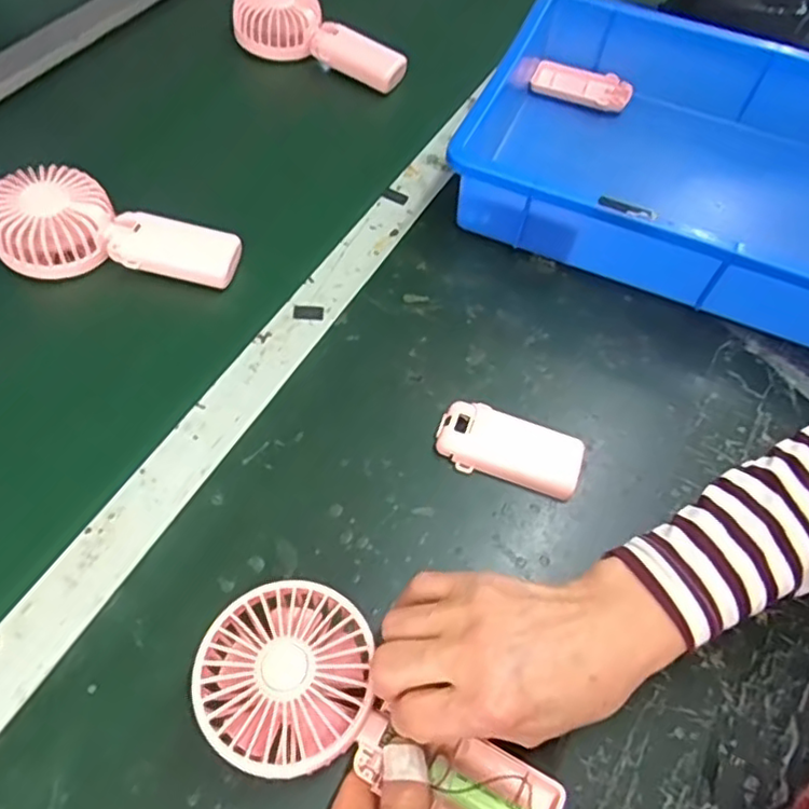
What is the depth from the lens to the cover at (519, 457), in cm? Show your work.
Edges: (438, 428), (582, 470)
Real size across the view ≈ 9.9 cm
Size in the image = √((582 - 438)² + (470 - 428)²) = 150 px
Focal length ≈ 690 px
Distance = focal length · real size / size in the image = 690 · 9.9 / 150 = 45.5 cm
